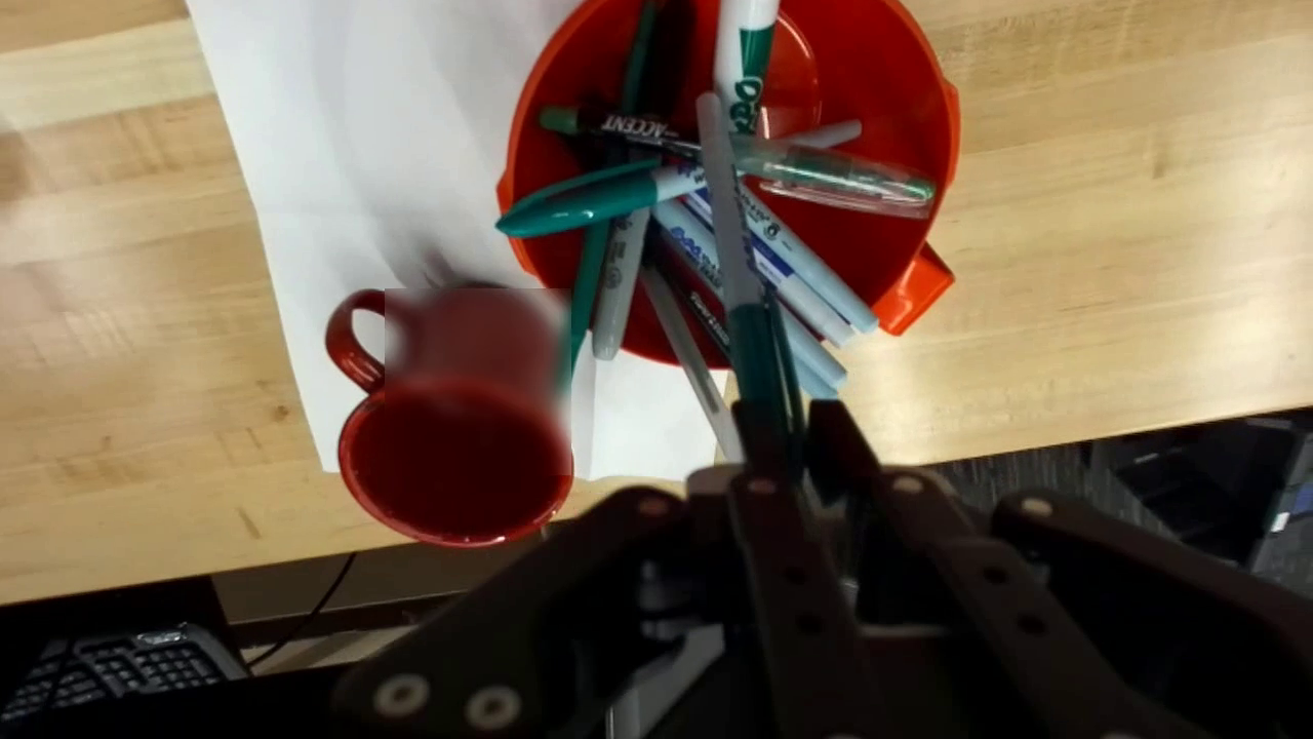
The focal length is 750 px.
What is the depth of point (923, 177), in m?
0.238
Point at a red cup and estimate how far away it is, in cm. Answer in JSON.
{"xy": [453, 448], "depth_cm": 34.7}
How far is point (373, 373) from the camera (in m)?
0.288
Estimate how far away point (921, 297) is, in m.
0.266
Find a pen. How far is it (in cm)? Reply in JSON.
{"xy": [659, 290], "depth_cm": 26.8}
